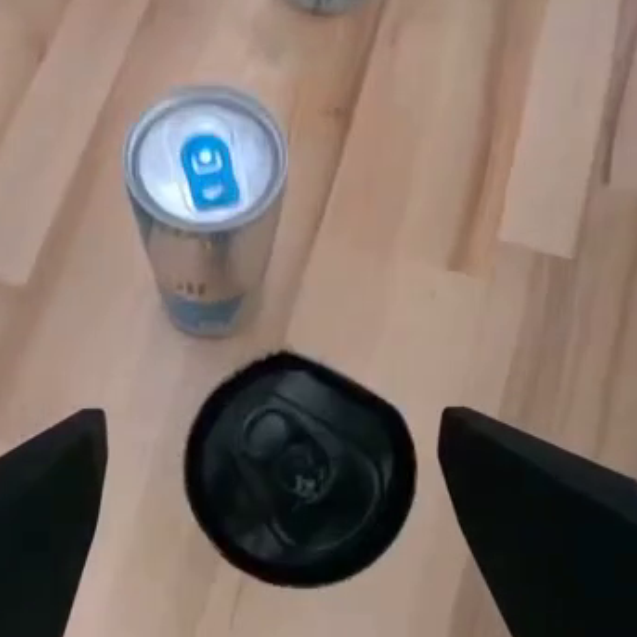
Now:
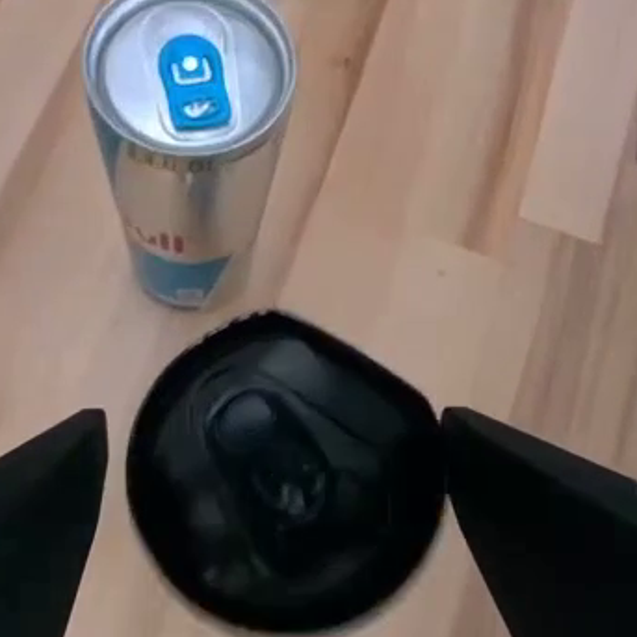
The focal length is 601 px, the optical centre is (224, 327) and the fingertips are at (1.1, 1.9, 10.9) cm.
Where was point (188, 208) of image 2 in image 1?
[208, 265]
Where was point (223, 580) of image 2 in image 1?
[255, 547]
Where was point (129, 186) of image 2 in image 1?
[160, 251]
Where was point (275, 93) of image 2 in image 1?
[273, 176]
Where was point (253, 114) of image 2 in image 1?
[257, 193]
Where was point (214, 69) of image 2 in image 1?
[224, 159]
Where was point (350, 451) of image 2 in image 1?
[347, 452]
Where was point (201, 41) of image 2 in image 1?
[213, 138]
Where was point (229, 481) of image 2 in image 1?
[257, 475]
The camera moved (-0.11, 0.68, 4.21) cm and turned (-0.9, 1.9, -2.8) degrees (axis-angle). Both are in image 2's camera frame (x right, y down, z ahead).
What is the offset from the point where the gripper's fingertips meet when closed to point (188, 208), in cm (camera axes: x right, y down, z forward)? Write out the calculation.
In image 1: (208, 265)
Lens distortion: small
Without the rotation = (208, 265) rotated by (0.9, -1.9, 2.8) degrees = (191, 254)
Shift in y = 254 - 208 = 46 px
Pixels from centre = 254 - 327 = -73 px
Depth = (focal length × move down - pixels from centre × move ahead) / shift = (601 × 0.68 - (-73) × 4.21) / 46 = (408.68 - (-307.33)) / 46 = 716.01 / 46 = 15.6 cm
Right of the camera = (x - centre x) × depth / focal length = (188 - 224) × 15.6 / 601 = -0.9 cm
Down from the camera = (y - centre y) × depth / focal length = (208 - 327) × 15.6 / 601 = -3.1 cm
Offset = (right, down, depth) - fingertips = (-0.9, -3.1, 15.6) - (1.1, 1.9, 10.9) = (-2.0, -5.0, 4.7) cm
If I closed now, would that point be between the fingertips? no
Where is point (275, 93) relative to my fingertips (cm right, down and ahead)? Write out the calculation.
In image 1: (273, 176)
Lens distortion: small
Without the rotation = (273, 176) rotated by (0.9, -1.9, 2.8) degrees = (261, 168)
Shift in y = 168 - 93 = 75 px
Pixels from centre = 168 - 327 = -159 px
Depth = (focal length × move down - pixels from centre × move ahead) / shift = (601 × 0.68 - (-159) × 4.21) / 75 = (408.68 - (-669.39)) / 75 = 1078.07 / 75 = 14.4 cm
Right of the camera = (x - centre x) × depth / focal length = (275 - 224) × 14.4 / 601 = 1.2 cm
Down from the camera = (y - centre y) × depth / focal length = (93 - 327) × 14.4 / 601 = -5.6 cm
Offset = (right, down, depth) - fingertips = (1.2, -5.6, 14.4) - (1.1, 1.9, 10.9) = (0.1, -7.5, 3.5) cm
If I closed now, would that point be between the fingertips? no
